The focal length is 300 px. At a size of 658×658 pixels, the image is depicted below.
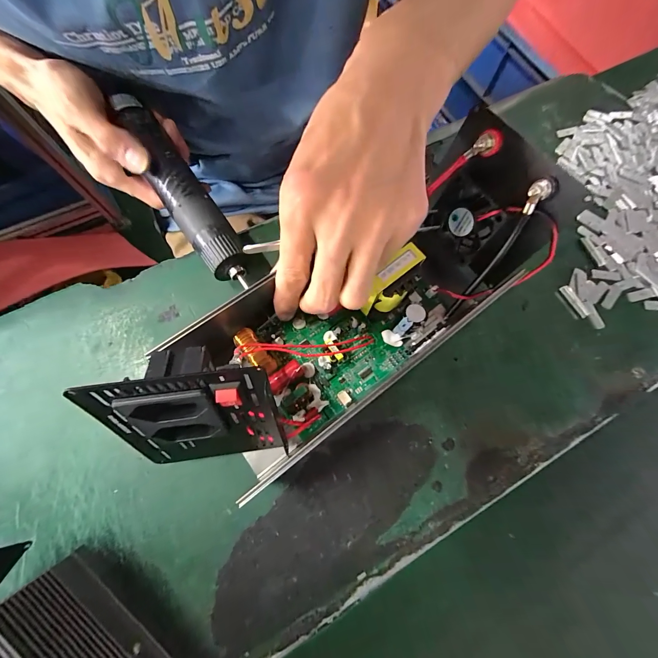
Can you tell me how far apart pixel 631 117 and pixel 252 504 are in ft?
1.669

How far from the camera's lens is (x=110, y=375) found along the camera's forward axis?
227 millimetres

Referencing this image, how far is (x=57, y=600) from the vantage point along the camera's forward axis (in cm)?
15.0

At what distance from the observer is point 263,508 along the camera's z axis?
0.670 feet

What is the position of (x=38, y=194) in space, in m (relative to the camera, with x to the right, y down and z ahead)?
(-0.832, -0.386, 0.858)

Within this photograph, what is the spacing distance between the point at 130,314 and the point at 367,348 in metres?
0.192

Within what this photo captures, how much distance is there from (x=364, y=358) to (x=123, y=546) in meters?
0.203

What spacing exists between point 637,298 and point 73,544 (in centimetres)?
46.5

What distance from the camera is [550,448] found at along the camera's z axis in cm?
22.1

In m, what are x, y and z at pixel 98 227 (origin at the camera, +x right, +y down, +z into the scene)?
(-0.756, -0.331, 0.984)

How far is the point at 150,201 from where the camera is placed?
266mm

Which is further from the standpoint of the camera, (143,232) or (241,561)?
(143,232)

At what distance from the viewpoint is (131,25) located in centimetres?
19.7

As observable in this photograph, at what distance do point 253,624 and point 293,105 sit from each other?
1.354ft

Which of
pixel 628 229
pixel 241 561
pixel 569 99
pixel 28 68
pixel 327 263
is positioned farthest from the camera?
pixel 569 99

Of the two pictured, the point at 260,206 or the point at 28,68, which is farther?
the point at 260,206

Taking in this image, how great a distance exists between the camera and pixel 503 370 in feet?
0.785

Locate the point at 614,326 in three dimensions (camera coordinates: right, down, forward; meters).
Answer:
(0.237, -0.002, 0.248)

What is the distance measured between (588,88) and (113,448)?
551mm

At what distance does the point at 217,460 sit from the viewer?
210 mm

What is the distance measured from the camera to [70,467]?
8.16 inches

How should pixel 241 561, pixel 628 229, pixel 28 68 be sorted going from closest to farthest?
pixel 241 561 < pixel 28 68 < pixel 628 229

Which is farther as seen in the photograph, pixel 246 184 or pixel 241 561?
pixel 246 184
